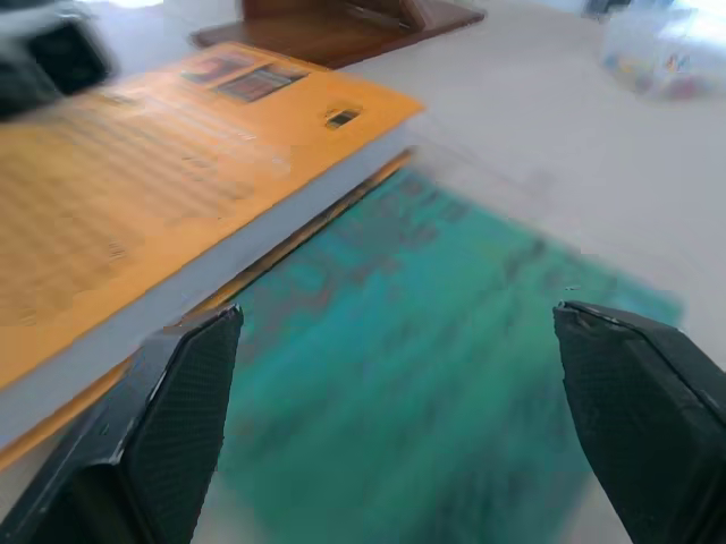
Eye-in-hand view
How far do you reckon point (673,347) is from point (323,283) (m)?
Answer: Roughly 0.130 m
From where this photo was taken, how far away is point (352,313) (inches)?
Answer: Roughly 6.7 in
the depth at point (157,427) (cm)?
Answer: Roughly 6.2 cm
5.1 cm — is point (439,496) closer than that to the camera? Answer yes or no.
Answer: No
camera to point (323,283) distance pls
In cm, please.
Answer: Roughly 18.3 cm
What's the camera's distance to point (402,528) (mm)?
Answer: Roughly 117 mm
